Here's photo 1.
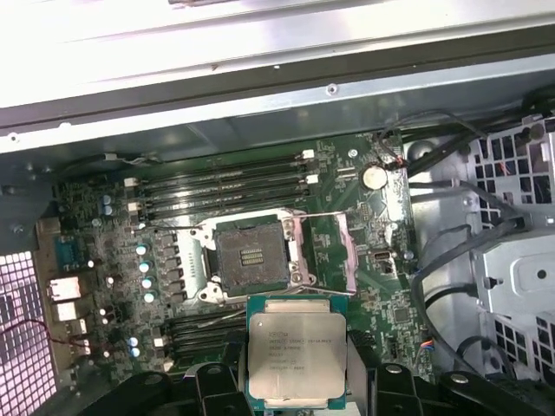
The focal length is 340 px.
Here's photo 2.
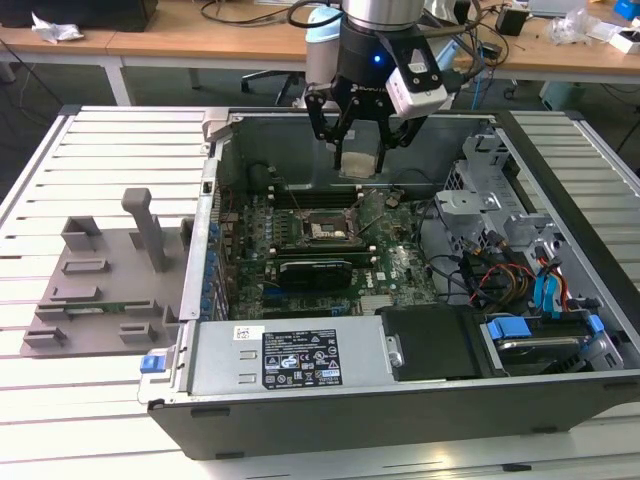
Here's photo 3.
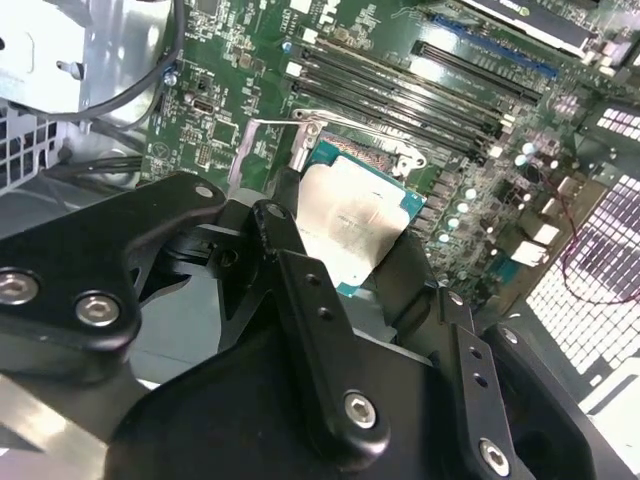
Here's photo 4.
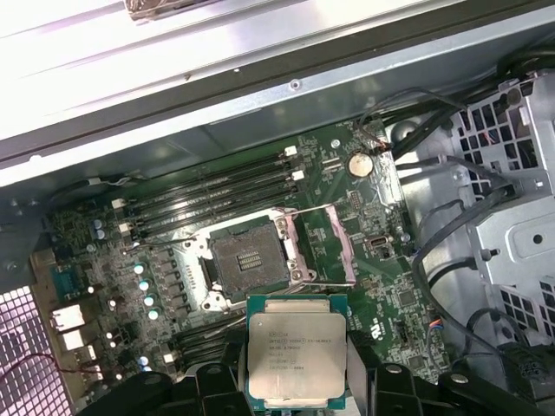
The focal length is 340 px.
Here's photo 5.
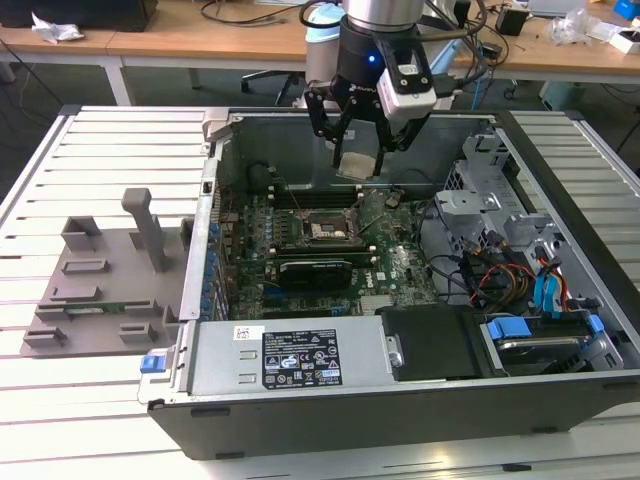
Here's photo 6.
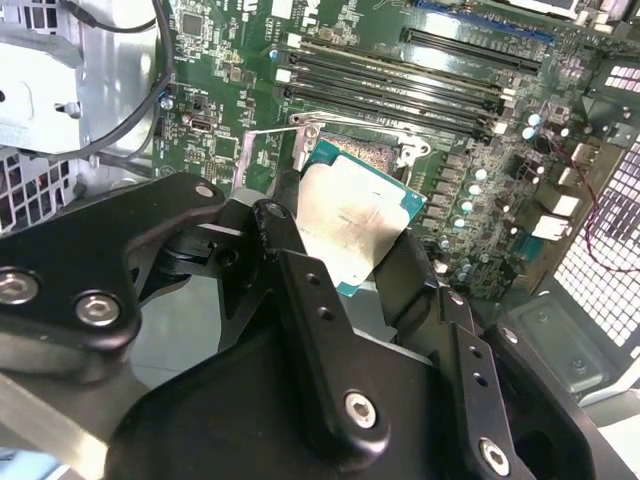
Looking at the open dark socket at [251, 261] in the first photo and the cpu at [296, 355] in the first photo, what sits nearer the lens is the cpu.
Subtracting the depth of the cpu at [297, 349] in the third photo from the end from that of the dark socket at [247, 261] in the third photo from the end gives 15.1 cm.
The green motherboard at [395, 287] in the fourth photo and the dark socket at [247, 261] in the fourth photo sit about 13.2 cm from each other.
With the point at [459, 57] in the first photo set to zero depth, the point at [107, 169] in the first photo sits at 14.1 cm.
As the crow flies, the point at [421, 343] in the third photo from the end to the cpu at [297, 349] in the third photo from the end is 20.6 cm.
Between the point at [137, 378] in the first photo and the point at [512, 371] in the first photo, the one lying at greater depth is the point at [512, 371] in the first photo.
